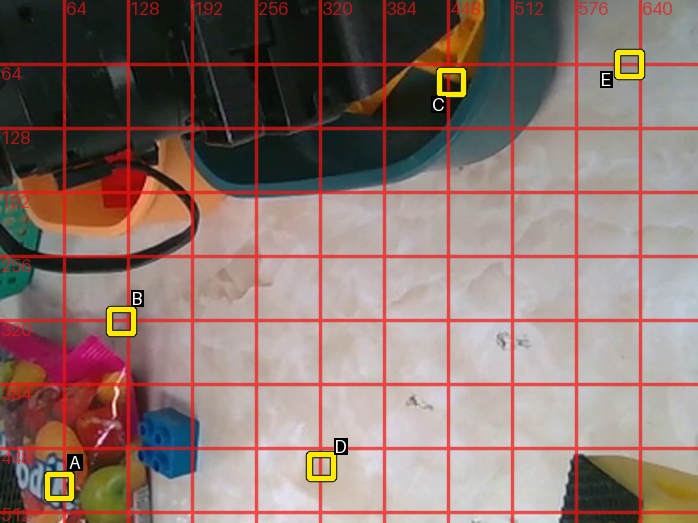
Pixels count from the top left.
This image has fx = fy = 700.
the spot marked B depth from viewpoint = 470 mm
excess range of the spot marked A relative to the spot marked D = 75 mm
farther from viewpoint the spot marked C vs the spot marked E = The spot marked C
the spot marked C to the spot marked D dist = 195 mm
